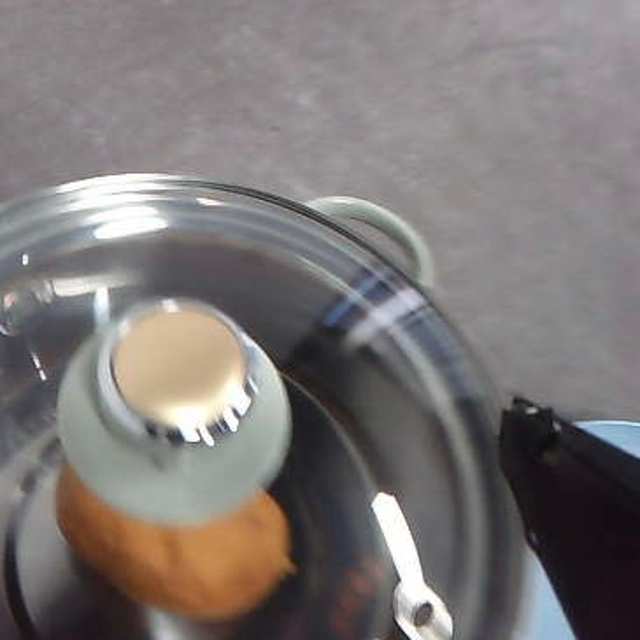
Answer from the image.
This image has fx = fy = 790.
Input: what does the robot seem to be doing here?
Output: It looks like it's handling a covered pot, maybe to lift the lid or having just put it on.
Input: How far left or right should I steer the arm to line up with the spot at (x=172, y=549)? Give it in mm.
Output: 23 to the left
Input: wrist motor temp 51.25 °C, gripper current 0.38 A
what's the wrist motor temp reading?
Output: The wrist motor temp is 51.25 °C.
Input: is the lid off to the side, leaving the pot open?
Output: No, it's on the pot.
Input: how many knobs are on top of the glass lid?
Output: There is one knob on the lid.
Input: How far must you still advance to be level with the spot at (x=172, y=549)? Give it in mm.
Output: 119
